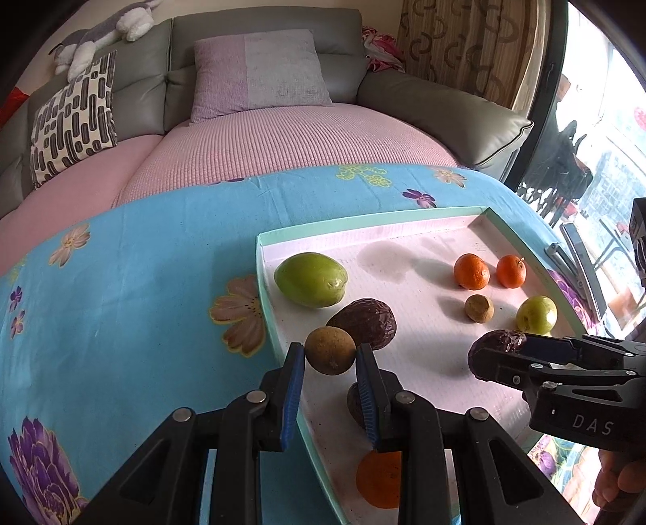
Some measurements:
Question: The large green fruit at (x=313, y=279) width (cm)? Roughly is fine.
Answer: about 5 cm

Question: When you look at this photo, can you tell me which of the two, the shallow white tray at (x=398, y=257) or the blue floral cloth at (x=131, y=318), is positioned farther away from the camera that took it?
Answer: the shallow white tray

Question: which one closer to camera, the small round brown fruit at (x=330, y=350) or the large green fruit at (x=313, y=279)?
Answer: the small round brown fruit

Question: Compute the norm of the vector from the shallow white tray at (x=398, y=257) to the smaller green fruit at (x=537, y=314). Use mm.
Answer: about 143 mm

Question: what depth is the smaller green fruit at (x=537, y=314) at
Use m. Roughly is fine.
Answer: about 0.16 m

